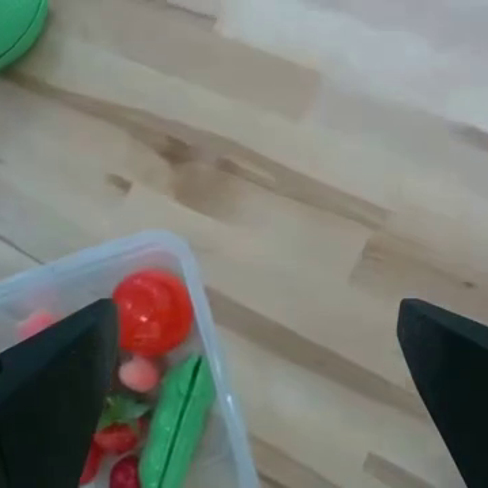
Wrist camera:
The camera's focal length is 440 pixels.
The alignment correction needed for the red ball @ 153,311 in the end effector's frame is 2.3 inches to the left and 2.9 inches down.
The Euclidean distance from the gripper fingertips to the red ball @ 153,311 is 6.6 inches.
